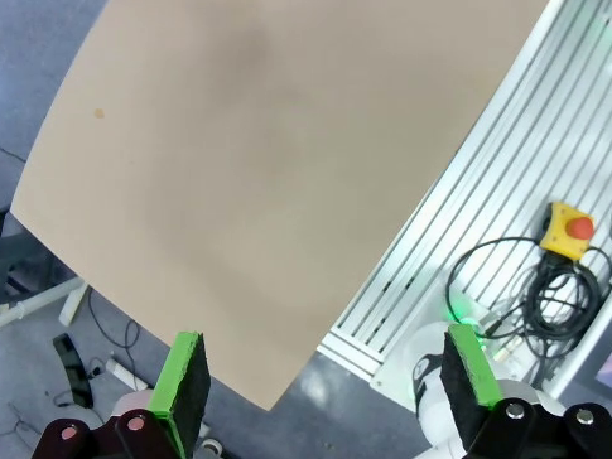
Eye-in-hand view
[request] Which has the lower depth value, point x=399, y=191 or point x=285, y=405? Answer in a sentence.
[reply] That's point x=399, y=191.
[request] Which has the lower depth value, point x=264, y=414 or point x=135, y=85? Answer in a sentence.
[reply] That's point x=135, y=85.
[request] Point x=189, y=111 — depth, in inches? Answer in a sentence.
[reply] Point x=189, y=111 sits about 25.8 in away.
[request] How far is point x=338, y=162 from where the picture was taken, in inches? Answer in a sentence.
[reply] I'd say 24.9 in.
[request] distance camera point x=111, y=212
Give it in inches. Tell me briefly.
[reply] Depth: 27.6 in.
